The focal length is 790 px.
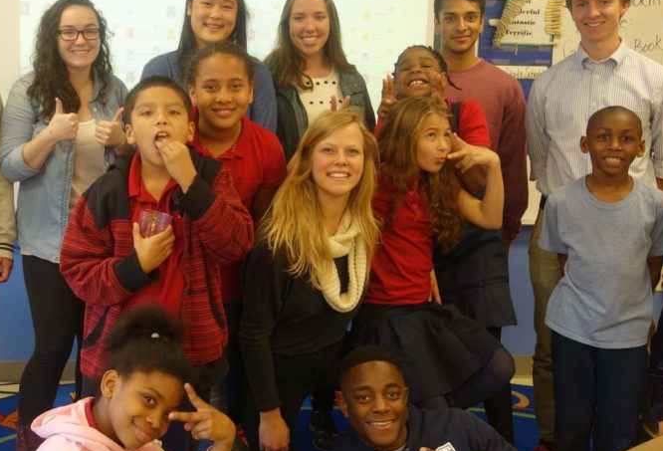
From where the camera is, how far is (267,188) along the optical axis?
7.26 feet

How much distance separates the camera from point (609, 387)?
2266 millimetres

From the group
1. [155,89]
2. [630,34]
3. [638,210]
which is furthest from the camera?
[630,34]

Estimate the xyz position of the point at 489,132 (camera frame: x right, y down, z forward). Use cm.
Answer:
(53, -31, 265)

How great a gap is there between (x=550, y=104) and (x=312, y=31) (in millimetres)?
841

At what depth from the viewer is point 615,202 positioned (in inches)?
89.7

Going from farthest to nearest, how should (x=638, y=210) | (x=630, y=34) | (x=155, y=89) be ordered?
(x=630, y=34) > (x=638, y=210) > (x=155, y=89)

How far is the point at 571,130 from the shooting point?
2.62m

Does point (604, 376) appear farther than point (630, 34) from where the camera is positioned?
No

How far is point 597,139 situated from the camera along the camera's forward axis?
2227 mm

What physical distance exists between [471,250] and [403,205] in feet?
0.89

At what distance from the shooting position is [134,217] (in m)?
1.89

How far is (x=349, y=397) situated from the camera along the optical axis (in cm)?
186

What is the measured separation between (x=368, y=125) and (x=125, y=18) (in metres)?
1.41

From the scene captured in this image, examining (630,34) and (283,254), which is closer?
(283,254)

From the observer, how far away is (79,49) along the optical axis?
2.34 metres

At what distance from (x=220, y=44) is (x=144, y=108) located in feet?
1.20

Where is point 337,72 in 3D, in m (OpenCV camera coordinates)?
(0.02, -0.51, 2.65)

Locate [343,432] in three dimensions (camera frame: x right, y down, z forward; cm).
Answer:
(3, 51, 195)

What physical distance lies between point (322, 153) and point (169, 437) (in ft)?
2.69

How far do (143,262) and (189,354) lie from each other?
0.27 meters

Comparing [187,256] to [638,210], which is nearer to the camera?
[187,256]

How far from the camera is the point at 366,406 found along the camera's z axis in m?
1.83
